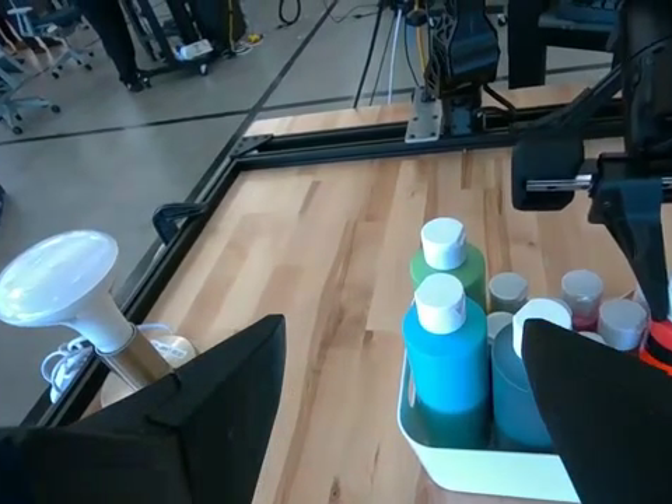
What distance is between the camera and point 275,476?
363mm

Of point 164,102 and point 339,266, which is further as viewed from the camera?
point 164,102

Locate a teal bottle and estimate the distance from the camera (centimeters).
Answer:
(445, 353), 24.6 centimeters

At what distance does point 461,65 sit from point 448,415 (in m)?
0.439

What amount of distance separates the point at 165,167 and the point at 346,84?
4.320 ft

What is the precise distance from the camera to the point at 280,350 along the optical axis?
0.101m

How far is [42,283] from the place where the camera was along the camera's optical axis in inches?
13.65

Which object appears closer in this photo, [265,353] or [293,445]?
[265,353]

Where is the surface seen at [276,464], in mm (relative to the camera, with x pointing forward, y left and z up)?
(371, 48, -173)

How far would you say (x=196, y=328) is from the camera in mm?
513

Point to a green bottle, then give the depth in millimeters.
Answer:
(448, 263), 279 millimeters

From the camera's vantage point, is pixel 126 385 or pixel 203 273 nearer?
pixel 126 385

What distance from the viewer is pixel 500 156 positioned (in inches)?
24.16

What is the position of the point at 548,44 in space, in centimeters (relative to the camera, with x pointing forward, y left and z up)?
(81.2, -39.2, 38.4)

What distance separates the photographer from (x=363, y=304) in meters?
0.477

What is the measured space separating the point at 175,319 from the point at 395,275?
0.845 feet

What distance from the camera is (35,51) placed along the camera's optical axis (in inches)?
177.12

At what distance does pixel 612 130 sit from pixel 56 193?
3142 mm

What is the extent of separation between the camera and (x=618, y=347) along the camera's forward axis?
0.274 meters
